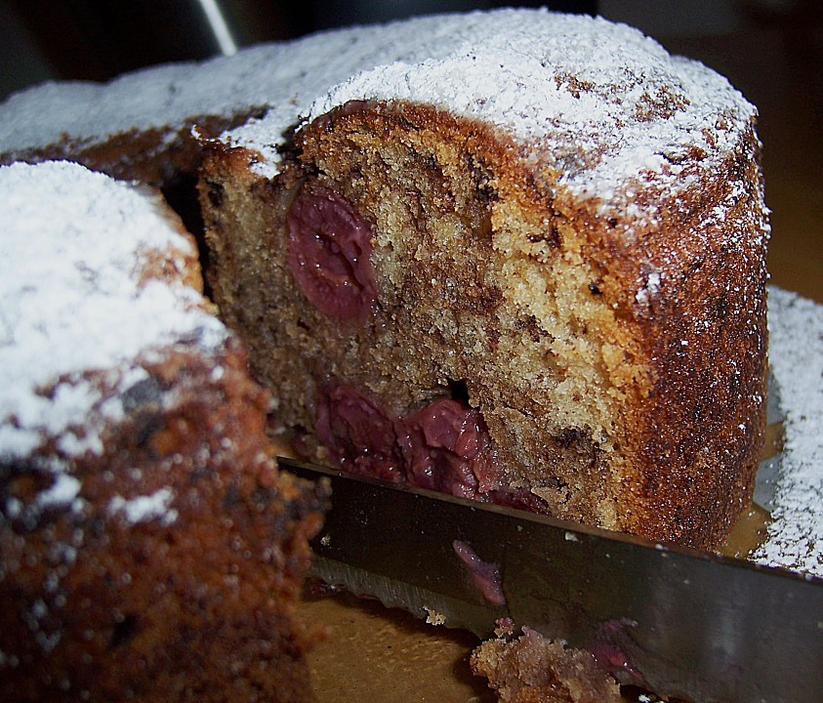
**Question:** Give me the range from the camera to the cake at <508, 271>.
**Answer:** About 203 millimetres.

